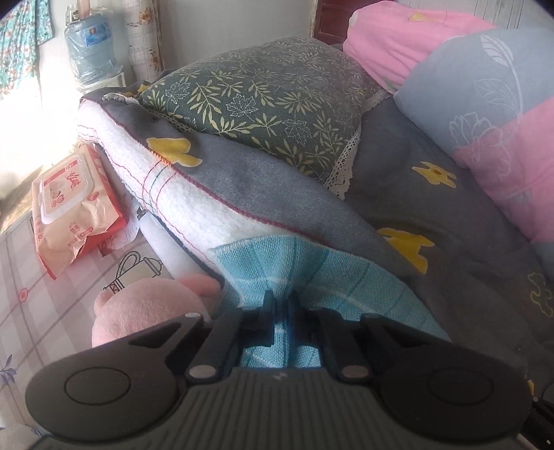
Depth to the spot at pixel (412,180), please. Give it in inches. A rough figure will do.

12

Which sits further from the lens, the spot at pixel (225,57) or the spot at pixel (500,191)?

spot at pixel (225,57)

What distance separates the spot at pixel (412,217) from the camera in inches? A rough figure will do.

10

Which of the two, the spot at pixel (354,70) or the spot at pixel (113,52), is further from the camera?

spot at pixel (113,52)

how far away is the spot at pixel (354,70) from the spot at pixel (113,52)
Give it in inches. A rough figure will do.

52

In the actual world, the spot at pixel (412,217) is how far from the spot at pixel (412,180) in inches? A rough figure will do.

3

